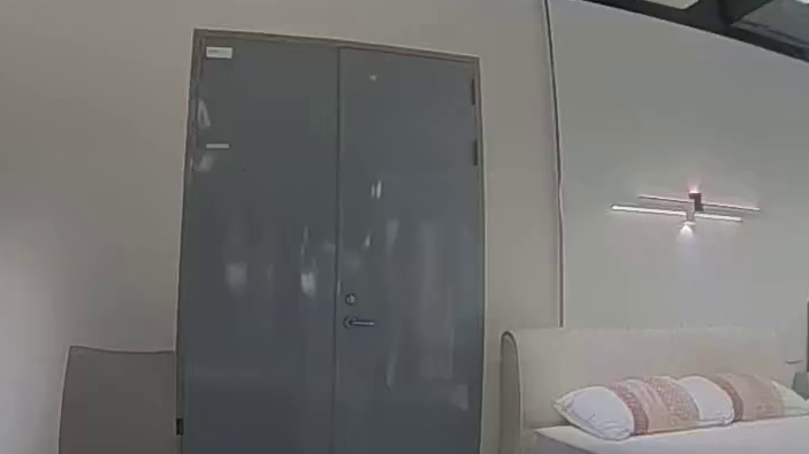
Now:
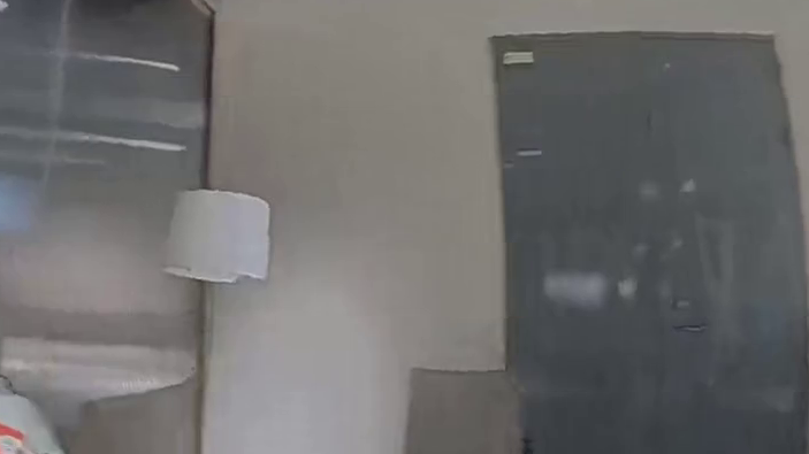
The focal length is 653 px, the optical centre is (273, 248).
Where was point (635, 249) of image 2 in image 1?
[322, 246]
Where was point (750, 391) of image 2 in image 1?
[422, 386]
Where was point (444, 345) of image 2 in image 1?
[113, 326]
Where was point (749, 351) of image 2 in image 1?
[422, 348]
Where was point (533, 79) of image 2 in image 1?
[231, 75]
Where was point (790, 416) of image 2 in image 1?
[462, 411]
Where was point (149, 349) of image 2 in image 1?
out of view
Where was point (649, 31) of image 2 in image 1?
[353, 42]
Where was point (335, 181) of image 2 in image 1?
[24, 157]
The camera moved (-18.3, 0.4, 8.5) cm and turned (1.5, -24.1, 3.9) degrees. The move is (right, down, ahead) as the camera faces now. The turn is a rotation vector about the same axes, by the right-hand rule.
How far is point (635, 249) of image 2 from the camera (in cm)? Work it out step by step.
Match in image 1: (322, 246)
Lens distortion: too large to triangulate
Depth by eye: about 253.3 cm
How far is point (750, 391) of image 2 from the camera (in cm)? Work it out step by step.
Match in image 1: (422, 386)
Lens distortion: too large to triangulate
Depth by eye: about 229.4 cm
